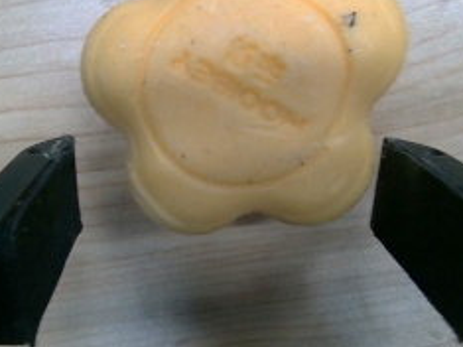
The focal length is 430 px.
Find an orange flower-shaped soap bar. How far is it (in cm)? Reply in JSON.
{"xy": [243, 64], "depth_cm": 7.8}
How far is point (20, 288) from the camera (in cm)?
6.8
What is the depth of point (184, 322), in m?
0.121
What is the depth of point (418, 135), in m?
0.108
